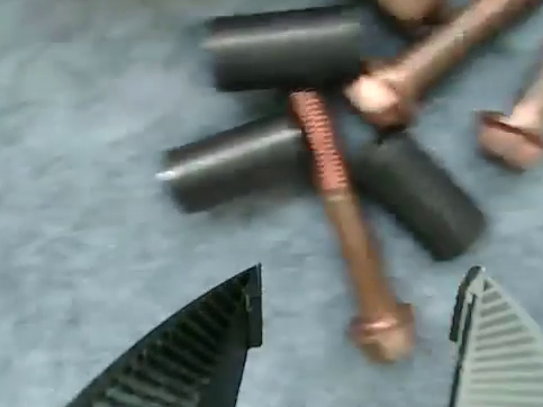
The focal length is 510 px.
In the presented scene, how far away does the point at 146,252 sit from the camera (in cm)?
15.1

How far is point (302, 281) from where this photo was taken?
149 millimetres

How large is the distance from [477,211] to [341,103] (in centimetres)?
4.6

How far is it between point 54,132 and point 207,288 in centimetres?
6.2

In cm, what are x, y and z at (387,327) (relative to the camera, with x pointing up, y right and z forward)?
(-3.3, 3.1, 13.3)

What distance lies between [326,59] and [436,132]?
0.039 m

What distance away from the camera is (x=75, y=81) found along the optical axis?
143 millimetres

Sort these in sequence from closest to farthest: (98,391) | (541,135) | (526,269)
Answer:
(98,391) → (541,135) → (526,269)

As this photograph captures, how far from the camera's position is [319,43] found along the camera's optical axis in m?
0.121

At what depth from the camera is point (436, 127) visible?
0.139 meters

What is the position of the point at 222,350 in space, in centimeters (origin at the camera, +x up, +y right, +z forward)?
(-2.9, -1.0, 9.9)

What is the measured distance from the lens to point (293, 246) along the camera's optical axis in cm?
14.8

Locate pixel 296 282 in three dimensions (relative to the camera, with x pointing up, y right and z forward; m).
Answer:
(-0.023, 0.007, 0.150)

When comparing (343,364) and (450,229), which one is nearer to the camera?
(450,229)

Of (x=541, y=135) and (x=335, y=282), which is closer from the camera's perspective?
(x=541, y=135)

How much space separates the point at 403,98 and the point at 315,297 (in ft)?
0.205

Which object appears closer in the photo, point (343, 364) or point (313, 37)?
point (313, 37)

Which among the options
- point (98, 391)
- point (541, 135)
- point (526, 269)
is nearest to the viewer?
point (98, 391)

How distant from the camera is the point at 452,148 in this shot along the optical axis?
139 mm

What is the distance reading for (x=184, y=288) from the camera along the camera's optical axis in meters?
0.153

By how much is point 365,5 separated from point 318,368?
105mm

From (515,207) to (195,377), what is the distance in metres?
0.101

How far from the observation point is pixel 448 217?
0.421 ft
